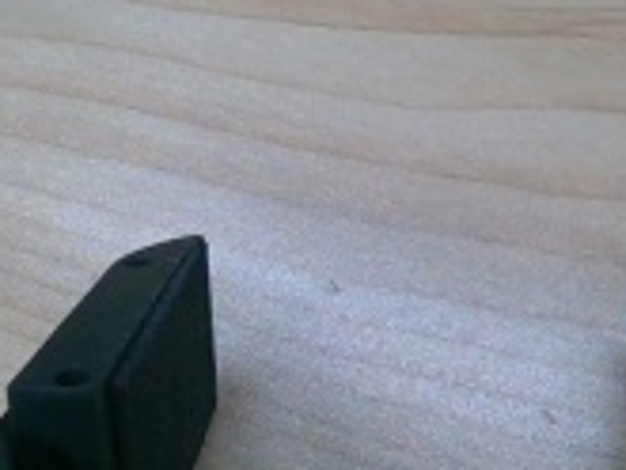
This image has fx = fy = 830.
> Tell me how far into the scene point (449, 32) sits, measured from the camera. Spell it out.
fourteen centimetres
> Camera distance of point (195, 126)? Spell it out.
thirteen centimetres
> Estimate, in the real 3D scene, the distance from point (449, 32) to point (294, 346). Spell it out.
six centimetres
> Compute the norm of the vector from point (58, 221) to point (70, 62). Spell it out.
three centimetres
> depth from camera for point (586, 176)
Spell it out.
thirteen centimetres
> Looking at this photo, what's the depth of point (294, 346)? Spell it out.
eleven centimetres
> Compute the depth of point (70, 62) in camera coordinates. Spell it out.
fourteen centimetres
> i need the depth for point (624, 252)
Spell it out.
twelve centimetres
